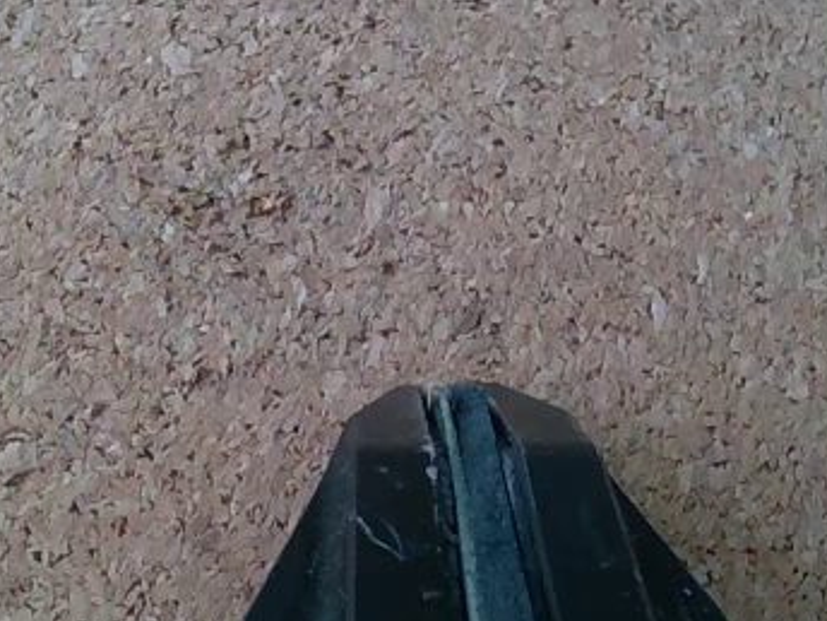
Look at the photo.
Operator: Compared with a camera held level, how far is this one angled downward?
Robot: about 70 degrees
